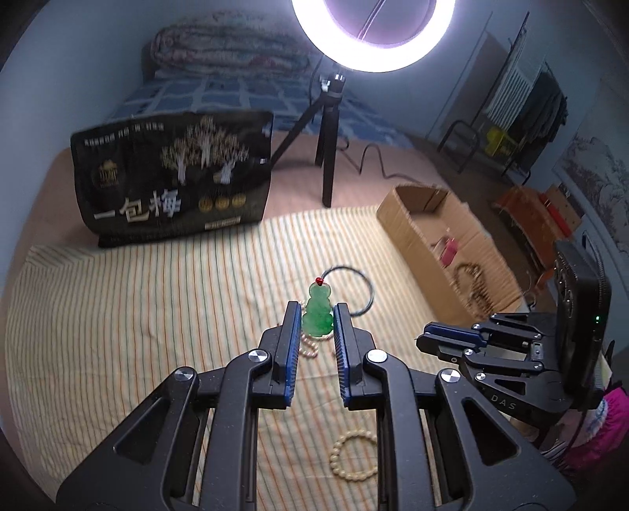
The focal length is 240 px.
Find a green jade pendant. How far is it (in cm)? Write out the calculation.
Pixel: (317, 318)
Endpoints: (317, 278), (317, 337)
Apparent span = 337 - 278 = 59 px
True span ≈ 3.1 cm
Depth = focal length · true span / apparent span = 240 · 3.1 / 59 = 12.6 cm
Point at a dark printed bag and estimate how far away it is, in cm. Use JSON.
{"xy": [180, 174], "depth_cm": 22.1}
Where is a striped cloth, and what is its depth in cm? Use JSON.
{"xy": [112, 316], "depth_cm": 17.8}
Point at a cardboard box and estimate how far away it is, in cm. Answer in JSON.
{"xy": [437, 206], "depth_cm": 43.5}
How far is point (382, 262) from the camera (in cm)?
33.0
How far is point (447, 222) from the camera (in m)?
0.421
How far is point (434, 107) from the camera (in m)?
1.654
